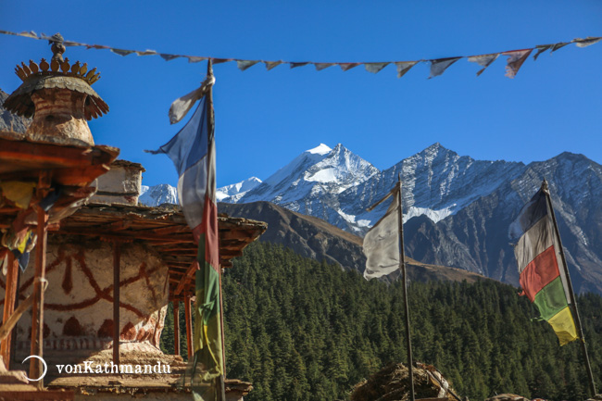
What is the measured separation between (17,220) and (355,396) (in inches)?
528

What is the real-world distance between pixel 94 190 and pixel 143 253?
6.90 m

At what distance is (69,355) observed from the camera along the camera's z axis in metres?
14.9

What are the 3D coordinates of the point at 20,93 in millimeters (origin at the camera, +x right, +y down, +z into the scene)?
(-6219, -2364, 16234)

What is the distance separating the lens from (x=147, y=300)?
16469 millimetres

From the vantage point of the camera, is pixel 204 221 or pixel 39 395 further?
pixel 204 221

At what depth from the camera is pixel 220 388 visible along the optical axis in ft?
33.0

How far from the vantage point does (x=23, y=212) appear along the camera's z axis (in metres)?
9.77

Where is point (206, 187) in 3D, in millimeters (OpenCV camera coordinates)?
(-1404, -192, 10820)

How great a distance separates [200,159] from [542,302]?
1071cm

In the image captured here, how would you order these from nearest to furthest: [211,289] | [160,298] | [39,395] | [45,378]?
[39,395]
[211,289]
[45,378]
[160,298]

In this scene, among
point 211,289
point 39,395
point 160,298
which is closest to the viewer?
point 39,395

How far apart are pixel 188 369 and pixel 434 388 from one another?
10860mm

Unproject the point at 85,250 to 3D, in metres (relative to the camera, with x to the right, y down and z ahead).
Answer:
(-4.60, 1.07, 15.64)

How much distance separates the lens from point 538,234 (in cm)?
1842

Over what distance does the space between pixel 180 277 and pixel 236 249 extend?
3.56 metres

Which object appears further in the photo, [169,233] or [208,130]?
[169,233]

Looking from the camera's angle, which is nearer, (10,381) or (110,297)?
(10,381)

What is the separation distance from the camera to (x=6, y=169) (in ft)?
29.8

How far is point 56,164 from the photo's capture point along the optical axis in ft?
29.7

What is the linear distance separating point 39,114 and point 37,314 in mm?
8439

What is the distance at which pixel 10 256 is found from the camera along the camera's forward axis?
34.3 ft

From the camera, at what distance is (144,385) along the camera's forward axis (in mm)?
14164
